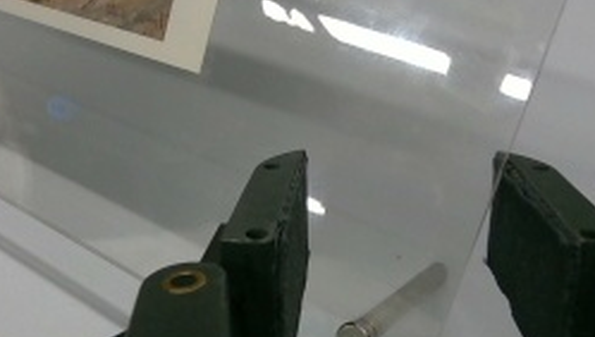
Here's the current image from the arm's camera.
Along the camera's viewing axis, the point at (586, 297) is 3 in out.
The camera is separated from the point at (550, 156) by 7 in.
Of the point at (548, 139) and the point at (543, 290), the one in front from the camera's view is the point at (543, 290).
